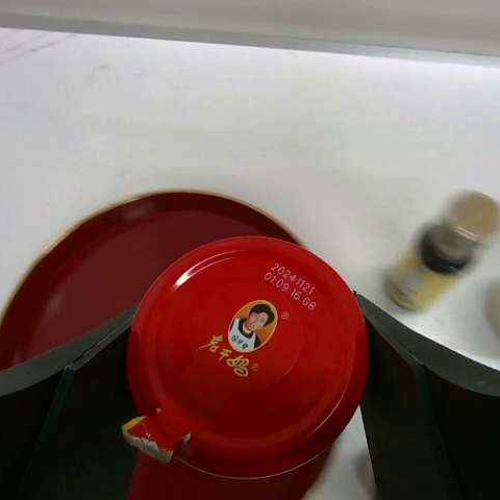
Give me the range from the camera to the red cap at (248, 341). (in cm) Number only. 10.7
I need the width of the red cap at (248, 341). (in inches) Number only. 2.5
